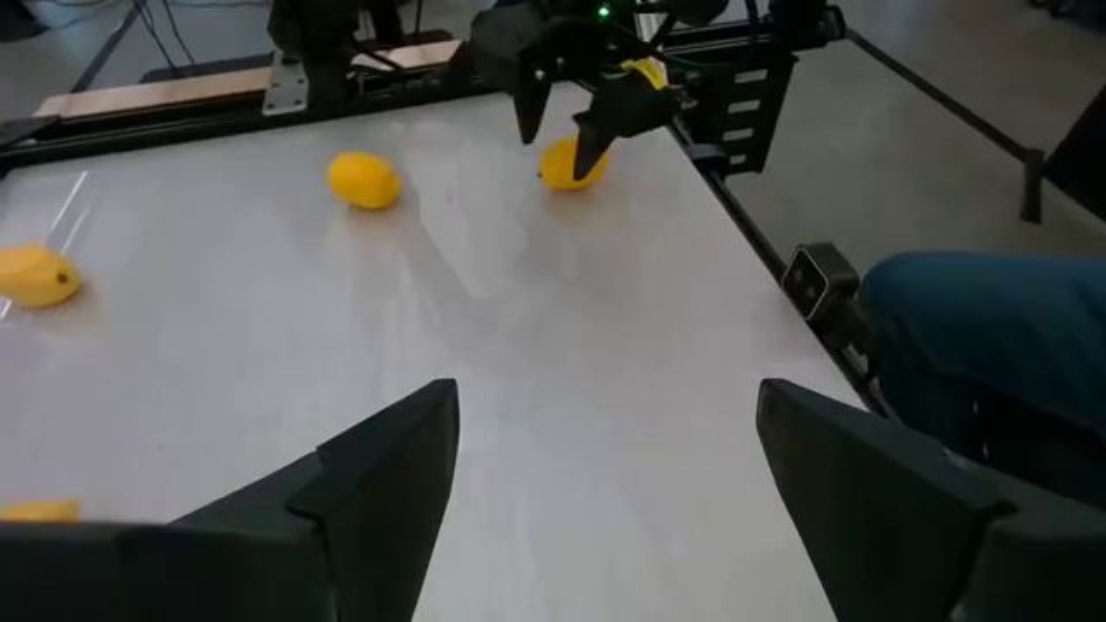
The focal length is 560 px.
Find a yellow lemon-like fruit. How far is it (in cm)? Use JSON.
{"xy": [40, 277], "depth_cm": 45.0}
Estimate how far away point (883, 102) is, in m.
2.235
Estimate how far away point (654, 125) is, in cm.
40.7
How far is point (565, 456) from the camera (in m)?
0.364
